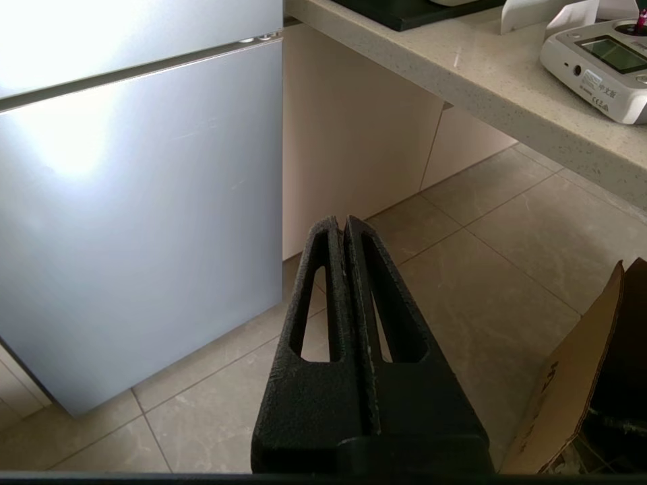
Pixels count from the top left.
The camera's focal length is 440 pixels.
1. Give an estimate of the distance between the tiled floor at (478, 269) and the point at (505, 168). Answer in a sentence.
The distance of the tiled floor at (478, 269) from the point at (505, 168) is about 65.5 cm.
2. distance from camera to the tiled floor at (478, 269)? Answer in a sentence.
From the viewpoint of this photo, the tiled floor at (478, 269) is 151.8 cm away.
3. dist the point at (224, 245) to the point at (517, 321)? Answer in a sentence.
From the point at (224, 245) to the point at (517, 321) it is 95.0 cm.
4. Between the point at (167, 461) and the point at (517, 236), what's the distance? Answer in a sentence.
Measured point to point, the point at (167, 461) and the point at (517, 236) are 137.9 cm apart.
5. Can you tell if the point at (108, 266) is more than 200 cm away from the camera? Write 1 for yes and 0 for no.
0
6. Depth-wise, how much farther is the point at (517, 321) than the point at (224, 245)? Answer in a sentence.
Seen from the camera, the point at (517, 321) lies further off than the point at (224, 245) by about 39.3 cm.
